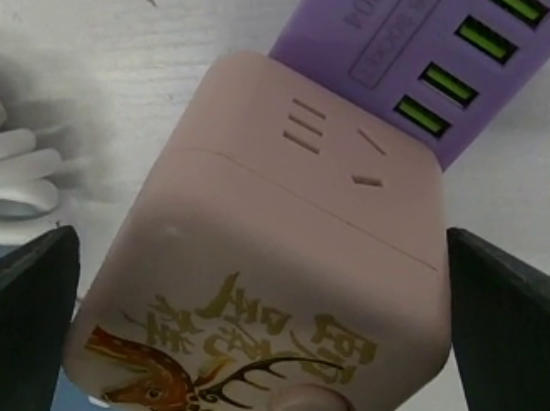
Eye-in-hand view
Prompt: Sweeping your gaze down the frame from its upper edge, which would you notice first, the pink cube plug at column 268, row 308 or the purple socket block at column 452, row 5?
Response: the purple socket block

Prompt: If this shot were printed on clear film and looked at from the back, would the purple socket block at column 452, row 5 appear on the right or left of the pink cube plug at column 268, row 308?
Response: left

Prompt: In Hebrew reading order, which of the purple socket block at column 452, row 5 or the pink cube plug at column 268, row 308 would be read first?
Response: the purple socket block

